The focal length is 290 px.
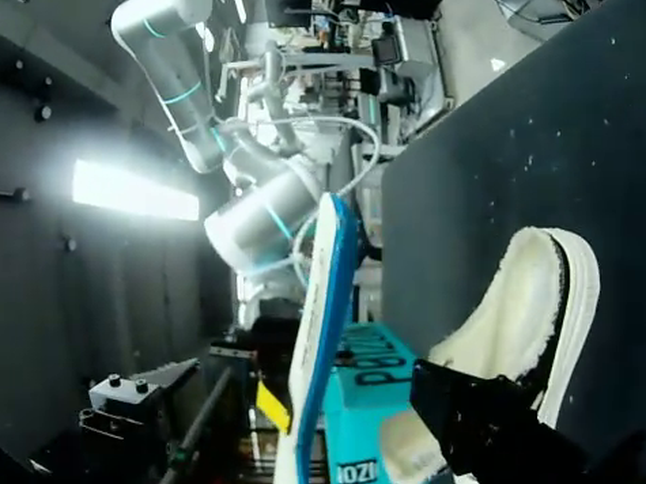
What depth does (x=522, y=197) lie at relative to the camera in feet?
0.73

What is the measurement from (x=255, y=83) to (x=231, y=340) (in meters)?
1.42

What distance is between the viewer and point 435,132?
40.7cm

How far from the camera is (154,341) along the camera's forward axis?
352.7 cm

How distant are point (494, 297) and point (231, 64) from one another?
229.9cm

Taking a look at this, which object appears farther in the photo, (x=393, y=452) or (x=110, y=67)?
(x=110, y=67)

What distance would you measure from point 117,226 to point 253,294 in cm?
338.2

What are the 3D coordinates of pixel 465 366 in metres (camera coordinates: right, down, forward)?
(0.119, 0.098, 0.199)

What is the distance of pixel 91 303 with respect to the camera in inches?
91.09

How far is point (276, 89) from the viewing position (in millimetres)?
1336

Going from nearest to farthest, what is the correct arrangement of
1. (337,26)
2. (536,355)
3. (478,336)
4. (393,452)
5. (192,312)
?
(536,355) → (393,452) → (478,336) → (337,26) → (192,312)

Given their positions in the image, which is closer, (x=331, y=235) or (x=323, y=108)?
(x=331, y=235)

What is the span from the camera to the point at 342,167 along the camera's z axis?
1.63 metres

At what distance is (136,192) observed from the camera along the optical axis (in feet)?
6.81

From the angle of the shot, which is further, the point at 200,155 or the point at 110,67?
the point at 110,67

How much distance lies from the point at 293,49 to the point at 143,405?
2249 millimetres

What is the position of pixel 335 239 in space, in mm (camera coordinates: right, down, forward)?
(4, -1, 103)

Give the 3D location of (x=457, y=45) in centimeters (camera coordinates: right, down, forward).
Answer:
(84.7, -123.8, 133.7)

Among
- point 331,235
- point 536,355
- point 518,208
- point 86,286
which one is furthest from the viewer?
point 86,286

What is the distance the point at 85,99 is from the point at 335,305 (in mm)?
3063

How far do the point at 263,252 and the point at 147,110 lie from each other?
11.785ft

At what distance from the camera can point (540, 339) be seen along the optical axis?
132 millimetres

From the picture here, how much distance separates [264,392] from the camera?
0.576 ft
